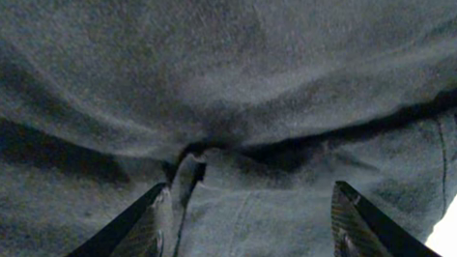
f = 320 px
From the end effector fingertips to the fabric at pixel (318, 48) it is fifty-three millimetres.
